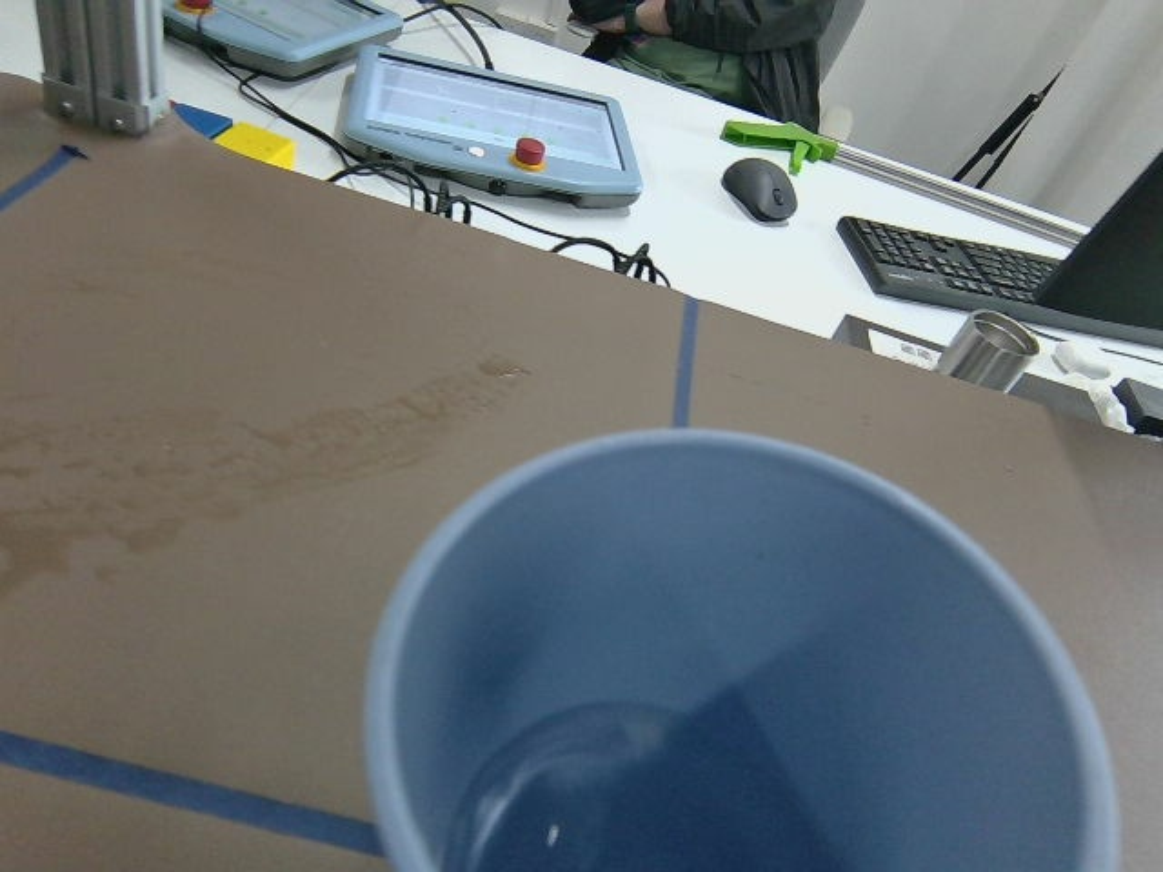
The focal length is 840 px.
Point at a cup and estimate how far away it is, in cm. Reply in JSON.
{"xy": [991, 349], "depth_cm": 62.9}
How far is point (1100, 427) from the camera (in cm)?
61.5
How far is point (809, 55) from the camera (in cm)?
157.7
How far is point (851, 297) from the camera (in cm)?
87.0
